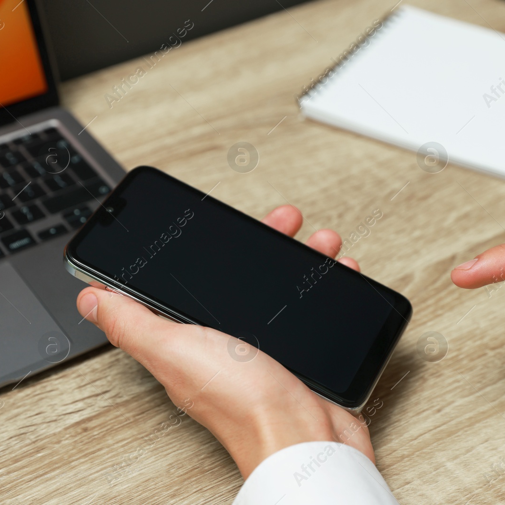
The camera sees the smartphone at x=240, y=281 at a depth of 40.1 centimeters.
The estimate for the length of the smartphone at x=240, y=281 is 13.8 centimeters.
